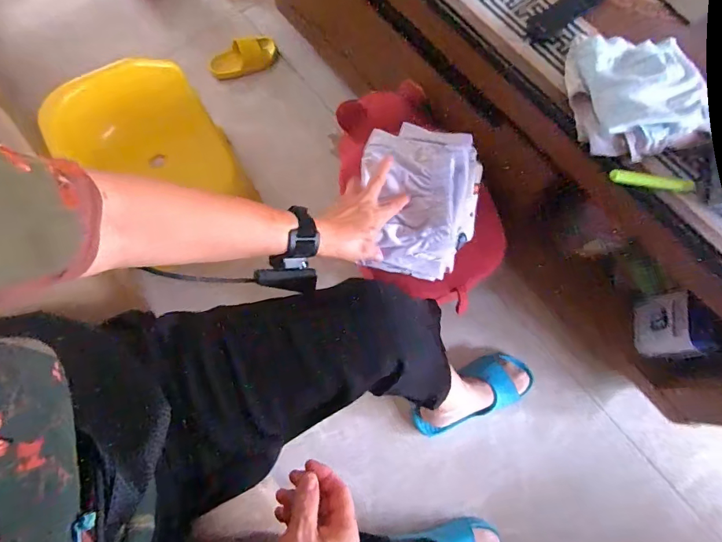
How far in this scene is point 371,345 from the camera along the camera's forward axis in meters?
0.463

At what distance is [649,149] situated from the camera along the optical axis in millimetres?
472

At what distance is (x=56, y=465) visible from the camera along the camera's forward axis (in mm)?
214

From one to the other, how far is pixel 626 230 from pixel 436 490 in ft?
1.915

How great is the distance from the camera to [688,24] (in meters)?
0.550

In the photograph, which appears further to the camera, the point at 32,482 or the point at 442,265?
the point at 442,265

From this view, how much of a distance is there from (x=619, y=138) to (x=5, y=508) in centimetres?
61.4

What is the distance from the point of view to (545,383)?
83.9 centimetres

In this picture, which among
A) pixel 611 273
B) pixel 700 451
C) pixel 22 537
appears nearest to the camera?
pixel 22 537

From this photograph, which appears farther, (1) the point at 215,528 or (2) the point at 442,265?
(2) the point at 442,265

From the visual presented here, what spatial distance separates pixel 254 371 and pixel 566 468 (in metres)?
0.719

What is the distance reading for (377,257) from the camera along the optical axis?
0.557 meters

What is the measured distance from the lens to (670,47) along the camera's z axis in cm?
49.5

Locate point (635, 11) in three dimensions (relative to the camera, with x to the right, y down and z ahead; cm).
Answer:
(39.7, -37.4, 57.7)

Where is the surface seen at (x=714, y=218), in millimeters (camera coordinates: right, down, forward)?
(427, -63, 482)

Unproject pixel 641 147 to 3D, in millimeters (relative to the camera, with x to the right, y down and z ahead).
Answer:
(333, -146, 473)

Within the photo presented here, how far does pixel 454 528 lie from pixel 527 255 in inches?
20.57

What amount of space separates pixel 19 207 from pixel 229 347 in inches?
8.87

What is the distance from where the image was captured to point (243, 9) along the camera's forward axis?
1.048 metres

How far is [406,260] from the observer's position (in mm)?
569

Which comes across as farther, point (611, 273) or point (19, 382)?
point (611, 273)

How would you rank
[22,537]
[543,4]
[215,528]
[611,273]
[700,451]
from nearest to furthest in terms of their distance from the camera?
[22,537] < [215,528] < [543,4] < [611,273] < [700,451]

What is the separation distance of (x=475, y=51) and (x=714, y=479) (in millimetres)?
925
